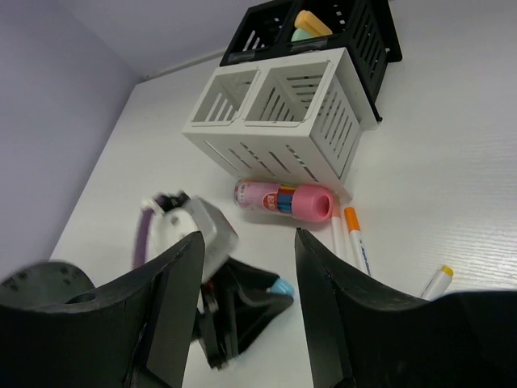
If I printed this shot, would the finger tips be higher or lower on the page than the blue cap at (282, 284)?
higher
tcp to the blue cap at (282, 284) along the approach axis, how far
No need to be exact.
approx. 64 millimeters
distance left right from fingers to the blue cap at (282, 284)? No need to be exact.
right: 29 millimeters
